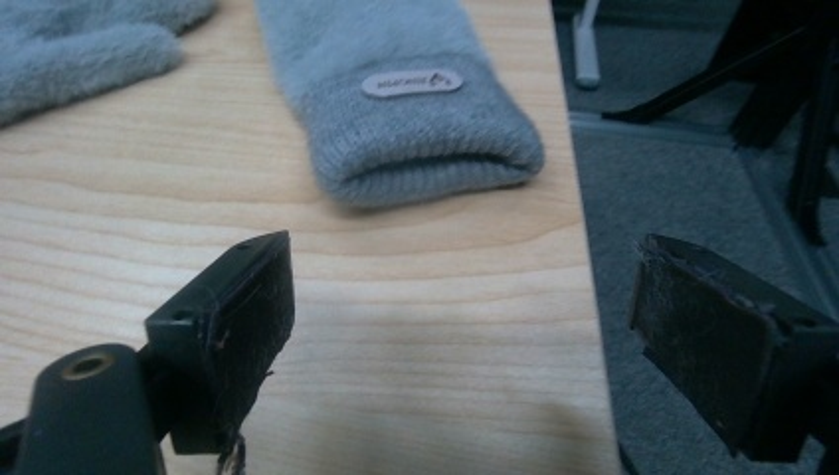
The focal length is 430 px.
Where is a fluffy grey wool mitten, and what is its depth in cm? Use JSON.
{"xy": [420, 131], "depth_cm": 14.2}
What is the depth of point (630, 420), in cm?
71.3
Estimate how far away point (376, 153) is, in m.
0.139
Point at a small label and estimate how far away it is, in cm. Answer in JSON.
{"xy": [400, 84], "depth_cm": 15.6}
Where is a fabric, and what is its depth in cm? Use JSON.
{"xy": [82, 46], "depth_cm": 20.1}
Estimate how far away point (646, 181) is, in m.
1.083
